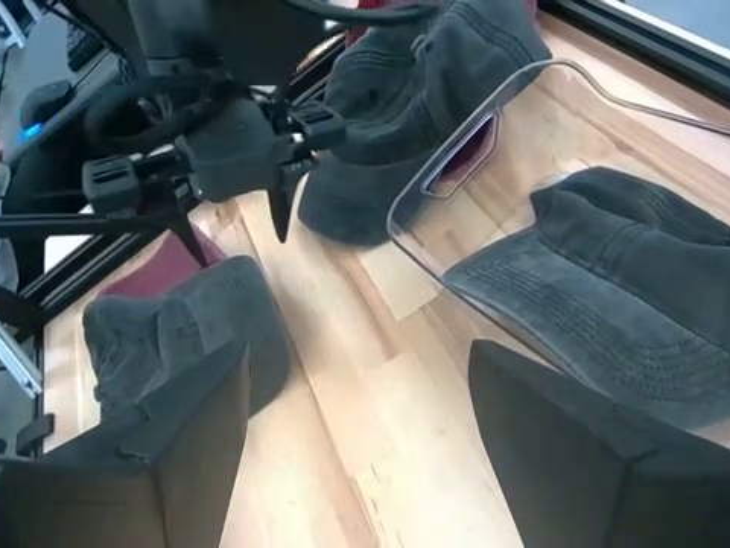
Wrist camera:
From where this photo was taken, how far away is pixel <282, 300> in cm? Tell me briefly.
Pixel <282, 300> sits about 48.7 centimetres away.
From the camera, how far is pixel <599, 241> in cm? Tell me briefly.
Somewhere near 28.9 centimetres.
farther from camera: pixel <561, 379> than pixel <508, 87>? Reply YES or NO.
NO
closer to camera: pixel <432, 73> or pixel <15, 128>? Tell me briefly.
Pixel <432, 73>, by the look of it.
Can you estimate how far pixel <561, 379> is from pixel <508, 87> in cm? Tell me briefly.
Straight line: 33.9 centimetres.
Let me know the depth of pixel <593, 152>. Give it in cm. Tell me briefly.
I'd say 42.4 centimetres.
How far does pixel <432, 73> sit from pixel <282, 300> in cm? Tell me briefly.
Best guess: 24.6 centimetres.
